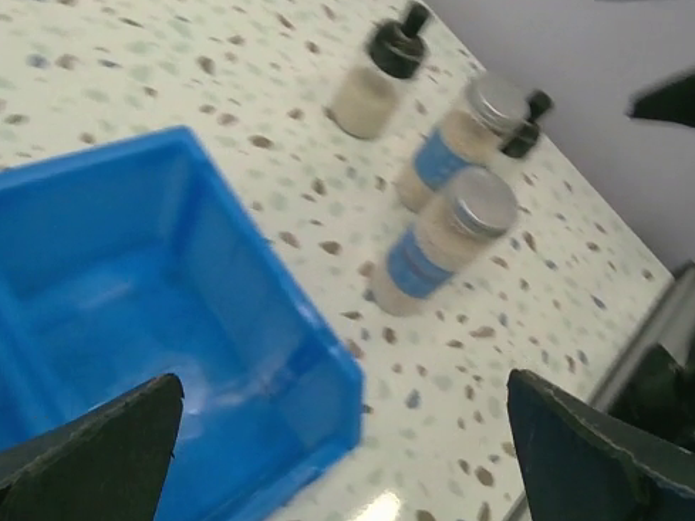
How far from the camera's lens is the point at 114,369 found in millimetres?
385

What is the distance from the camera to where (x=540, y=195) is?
69.5 centimetres

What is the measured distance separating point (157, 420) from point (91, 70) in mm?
471

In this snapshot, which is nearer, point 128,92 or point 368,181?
point 128,92

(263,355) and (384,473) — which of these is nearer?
(263,355)

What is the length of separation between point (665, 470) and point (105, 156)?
0.338 metres

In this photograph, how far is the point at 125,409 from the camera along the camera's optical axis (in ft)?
0.376

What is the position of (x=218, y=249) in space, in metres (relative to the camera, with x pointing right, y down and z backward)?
(-0.088, -0.007, -0.386)

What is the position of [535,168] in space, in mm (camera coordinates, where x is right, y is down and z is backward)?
(246, -121, -720)

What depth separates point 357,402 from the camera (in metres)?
0.341

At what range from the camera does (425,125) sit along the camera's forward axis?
668 mm

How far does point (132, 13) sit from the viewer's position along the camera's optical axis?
0.567 meters

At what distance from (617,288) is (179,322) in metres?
0.517

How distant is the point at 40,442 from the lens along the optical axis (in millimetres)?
99

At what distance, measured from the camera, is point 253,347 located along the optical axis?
0.404 m

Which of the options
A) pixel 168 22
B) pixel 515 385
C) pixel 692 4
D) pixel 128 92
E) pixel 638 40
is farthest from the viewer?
pixel 638 40

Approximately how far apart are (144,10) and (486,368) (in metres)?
0.491

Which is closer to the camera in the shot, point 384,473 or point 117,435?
point 117,435

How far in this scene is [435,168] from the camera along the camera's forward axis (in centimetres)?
53.5

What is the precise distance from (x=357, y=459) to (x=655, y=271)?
52.0 cm

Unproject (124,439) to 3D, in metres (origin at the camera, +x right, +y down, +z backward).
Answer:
(-0.045, 0.036, -0.113)

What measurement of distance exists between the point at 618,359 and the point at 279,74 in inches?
19.25

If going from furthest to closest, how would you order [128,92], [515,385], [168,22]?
[168,22], [128,92], [515,385]
